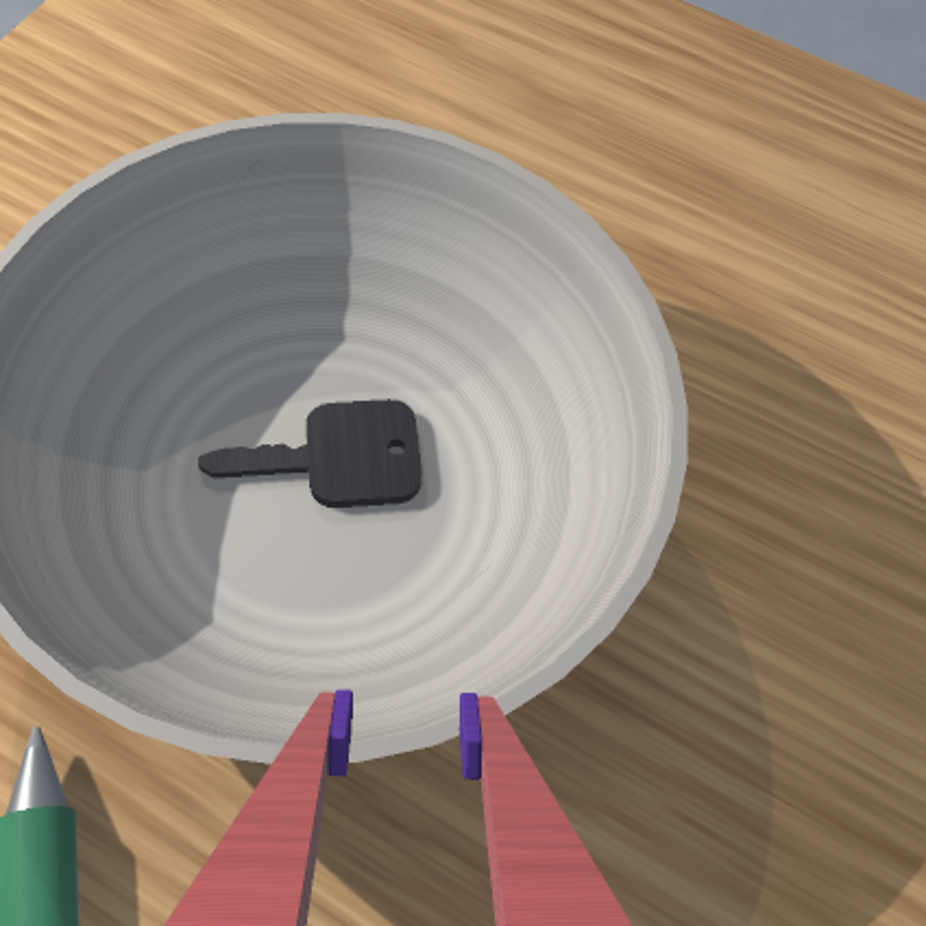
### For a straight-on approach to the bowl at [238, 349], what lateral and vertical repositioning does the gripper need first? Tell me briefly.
Approximately 4.1 cm left and 3.7 cm up.

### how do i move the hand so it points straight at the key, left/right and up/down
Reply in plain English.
Needs 1.5 cm left and 1.6 cm up to point at the key.

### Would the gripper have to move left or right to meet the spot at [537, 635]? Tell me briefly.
Right, that's it.

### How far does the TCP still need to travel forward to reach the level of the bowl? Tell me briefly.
Around 11.4 cm forward.

